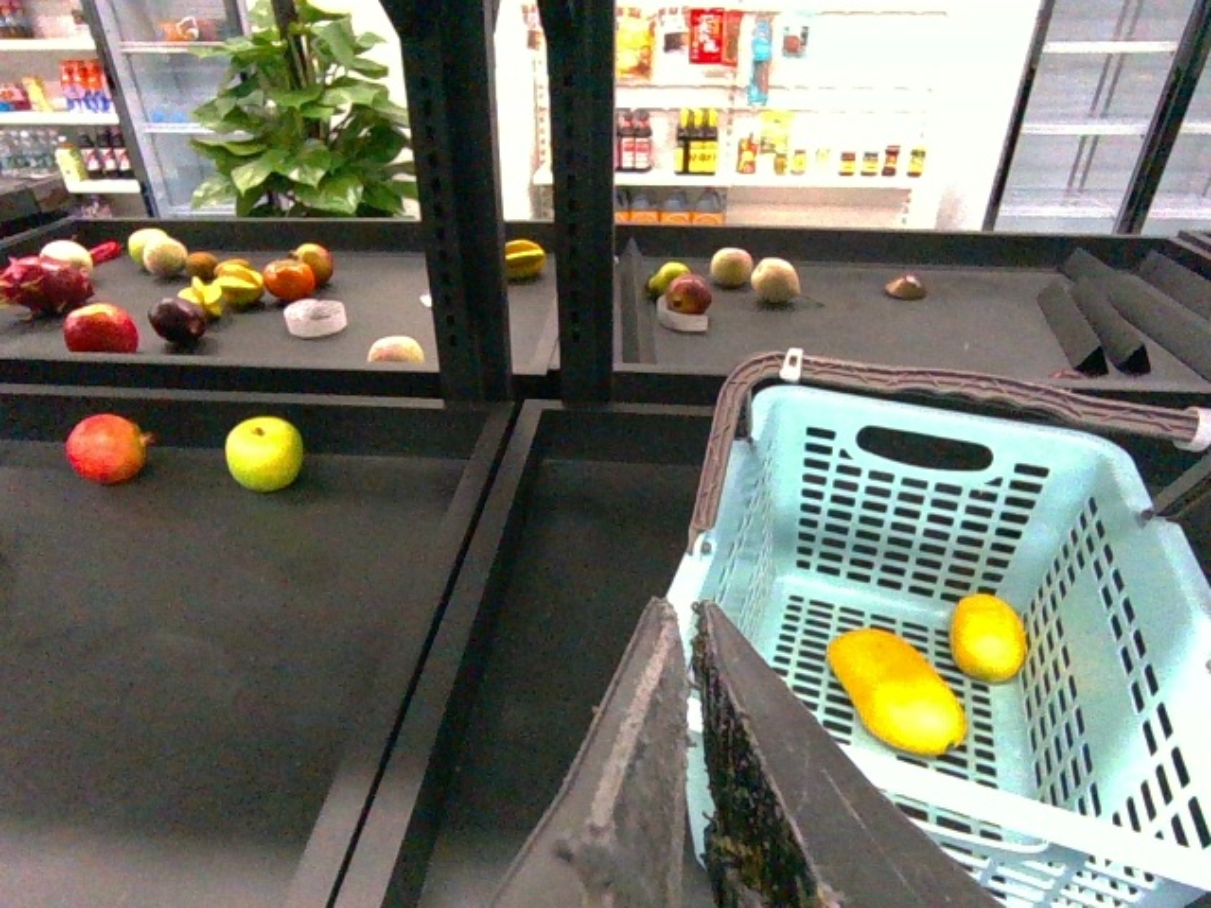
spatial distance the basket near x=1117, y=530 to the mango near x=894, y=691 - 18.9cm.
the mango near x=894, y=691 long side - 10.7cm.
nearest to cam (the red fruit near x=106, y=447|the mango near x=894, y=691) - The mango.
estimated width of the mango near x=894, y=691 - 6.5cm.
farther from viewpoint the lemon near x=986, y=636 vs the yellow-green apple near x=267, y=451 - The yellow-green apple.
